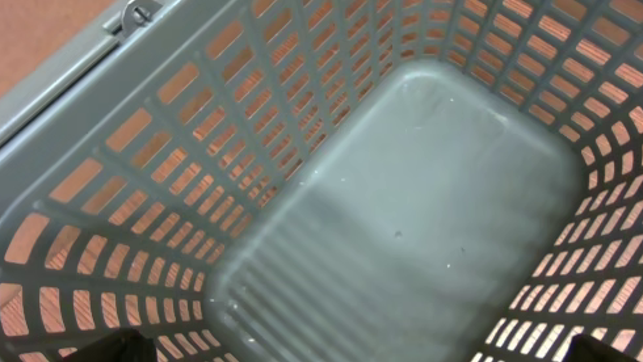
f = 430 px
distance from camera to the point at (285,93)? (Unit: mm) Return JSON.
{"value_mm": 292}
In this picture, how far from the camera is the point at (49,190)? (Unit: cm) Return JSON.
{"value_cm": 19}
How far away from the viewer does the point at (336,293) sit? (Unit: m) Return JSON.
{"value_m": 0.36}
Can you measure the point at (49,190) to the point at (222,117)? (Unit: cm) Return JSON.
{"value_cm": 10}
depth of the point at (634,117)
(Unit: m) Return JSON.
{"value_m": 0.30}
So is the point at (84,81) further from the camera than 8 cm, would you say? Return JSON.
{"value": true}
